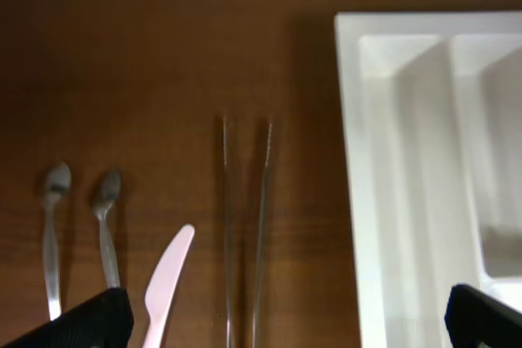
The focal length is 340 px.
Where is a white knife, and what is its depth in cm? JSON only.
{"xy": [163, 282], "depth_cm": 27.9}
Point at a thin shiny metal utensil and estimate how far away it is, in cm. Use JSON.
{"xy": [266, 171], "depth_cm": 30.0}
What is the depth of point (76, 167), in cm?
29.5
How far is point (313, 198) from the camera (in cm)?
29.7
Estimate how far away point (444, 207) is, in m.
0.276
